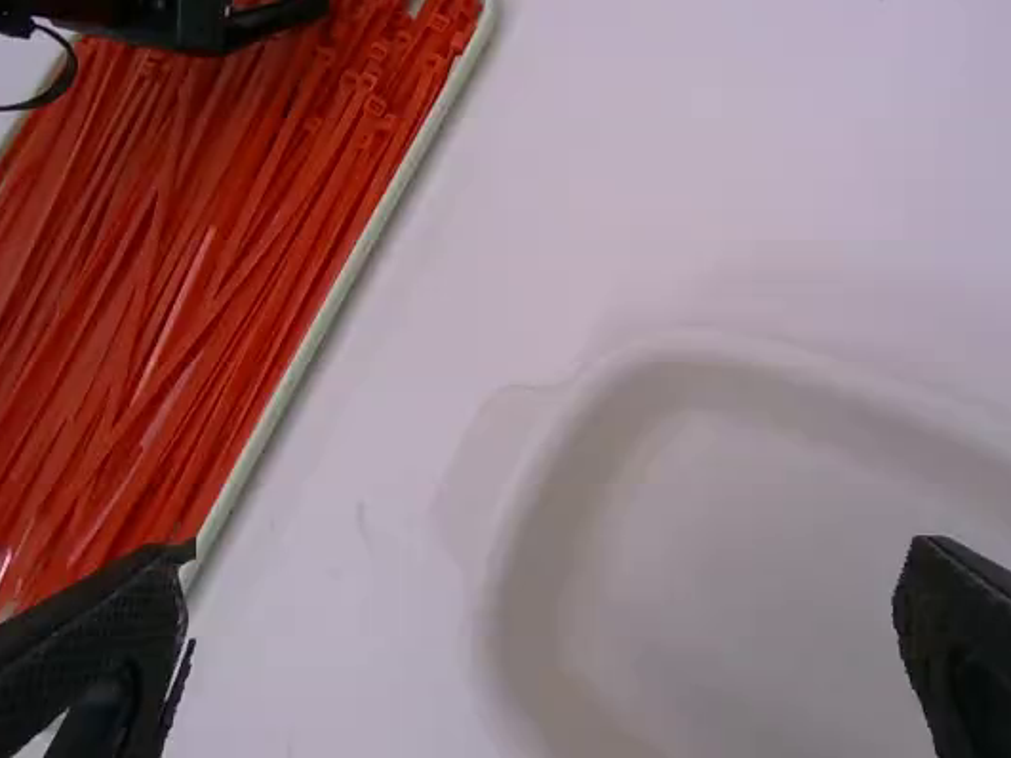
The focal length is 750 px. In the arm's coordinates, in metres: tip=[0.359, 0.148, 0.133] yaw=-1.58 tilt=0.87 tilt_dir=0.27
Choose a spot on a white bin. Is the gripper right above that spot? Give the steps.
White bin: pixel (730, 364)
Spot straight below the gripper: (708, 594)
Offset right in the picture ~ 0.016 m
Offset up in the picture ~ 0.067 m
Picture right, in the arm's axes = (cos(yaw), sin(yaw)) = (cos(-1.58), sin(-1.58)) = (-0.009, -1.000)
Picture up, in the arm's axes = (-sin(yaw), cos(yaw)) = (1.000, -0.009)
Move = offset right * picture right + offset up * picture up = 0.016 * (-0.009, -1.000) + 0.067 * (1.000, -0.009) = (0.067, -0.017) m
Goal = tip + move = (0.359, 0.148) + (0.067, -0.017) = (0.426, 0.131) m
Distance to move = sqrt(0.067**2 + (-0.017)**2) = 0.069 m
Lined up (within 0.02 m)? 0.069 >= 0.02, so no
